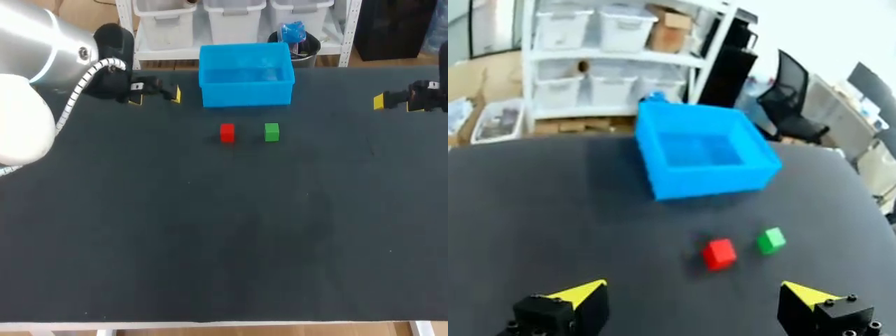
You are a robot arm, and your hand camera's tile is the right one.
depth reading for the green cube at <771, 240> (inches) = 12.7
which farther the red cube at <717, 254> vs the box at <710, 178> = box
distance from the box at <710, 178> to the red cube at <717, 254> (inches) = 4.6
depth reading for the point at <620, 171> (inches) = 14.8
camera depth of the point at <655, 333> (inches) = 8.5
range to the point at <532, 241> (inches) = 9.8
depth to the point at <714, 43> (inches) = 52.1
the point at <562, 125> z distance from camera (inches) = 57.6
